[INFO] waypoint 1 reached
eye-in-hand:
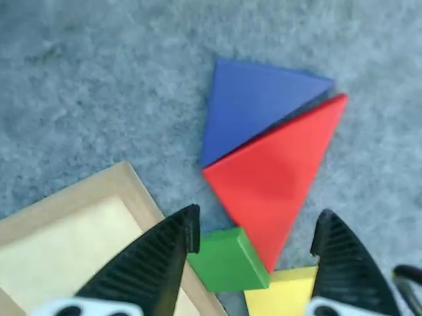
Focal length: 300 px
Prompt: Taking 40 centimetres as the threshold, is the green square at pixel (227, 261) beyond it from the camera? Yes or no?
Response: no

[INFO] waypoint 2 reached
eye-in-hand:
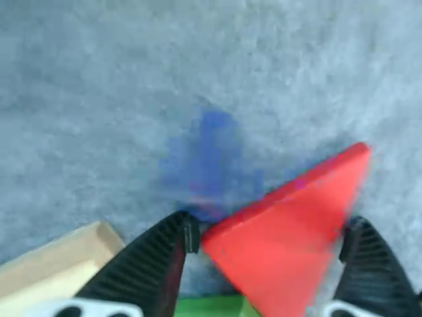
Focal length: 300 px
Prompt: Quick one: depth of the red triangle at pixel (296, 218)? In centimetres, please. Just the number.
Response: 10.7

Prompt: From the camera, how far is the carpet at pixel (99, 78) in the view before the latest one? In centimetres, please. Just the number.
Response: 12.7

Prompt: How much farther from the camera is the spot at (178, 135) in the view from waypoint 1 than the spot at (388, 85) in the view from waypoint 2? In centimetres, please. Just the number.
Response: 4.1

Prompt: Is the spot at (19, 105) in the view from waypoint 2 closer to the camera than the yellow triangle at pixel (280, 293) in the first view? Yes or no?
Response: yes

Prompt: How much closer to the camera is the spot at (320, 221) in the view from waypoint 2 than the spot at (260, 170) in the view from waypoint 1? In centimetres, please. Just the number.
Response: 2.3

